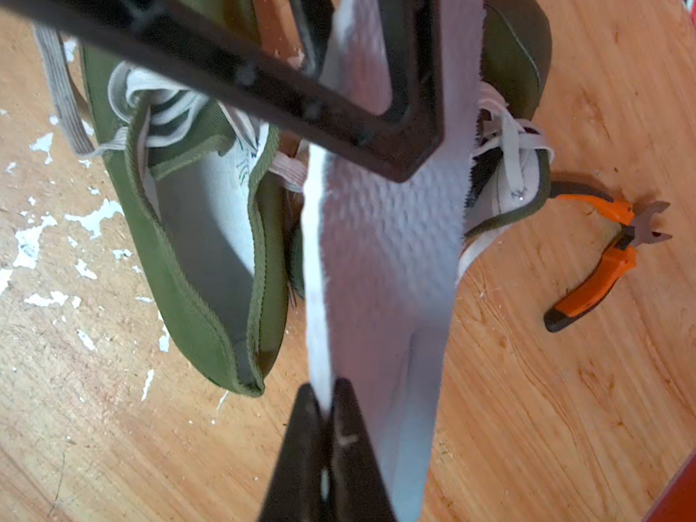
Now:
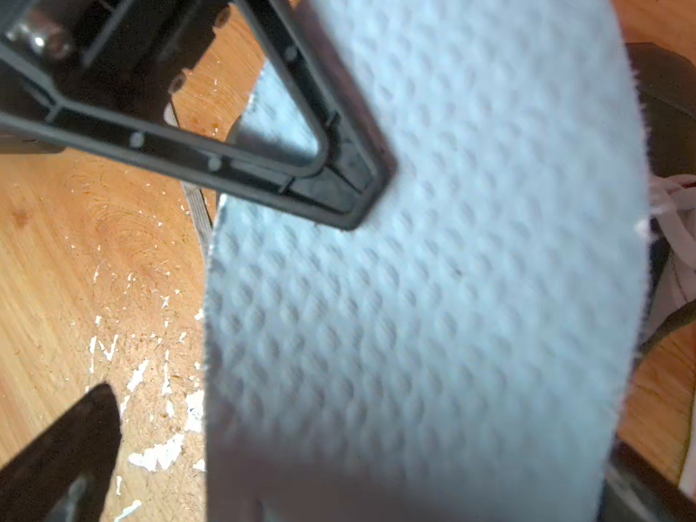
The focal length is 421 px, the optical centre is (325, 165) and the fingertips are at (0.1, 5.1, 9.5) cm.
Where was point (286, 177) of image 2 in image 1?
[371, 133]
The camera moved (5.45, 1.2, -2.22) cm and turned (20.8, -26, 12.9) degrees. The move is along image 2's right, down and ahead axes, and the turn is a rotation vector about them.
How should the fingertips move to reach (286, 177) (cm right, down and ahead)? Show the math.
Match in image 1: (371, 133)
Lens distortion: small
With the camera's turn undone = (371, 133) rotated by (-20.8, 26, -12.9) degrees = (606, 262)
Parallax in x = 606 - 286 = 320 px
Pixels from centre = 606 - 325 = 281 px
Depth = (focal length * move right - pixels from centre * move ahead) / parallax = (421 * 5.45 - 281 * (-2.22)) / 320 = (2294.45 - (-623.82)) / 320 = 2918.27 / 320 = 9.1 cm
Right of the camera = (x - centre x) * depth / focal length = (286 - 325) * 9.1 / 421 = -0.8 cm
Down from the camera = (y - centre y) * depth / focal length = (177 - 165) * 9.1 / 421 = 0.3 cm
Offset = (right, down, depth) - fingertips = (-0.8, 0.3, 9.1) - (0.1, 5.1, 9.5) = (-0.9, -4.8, -0.4) cm
Between the fingers? no
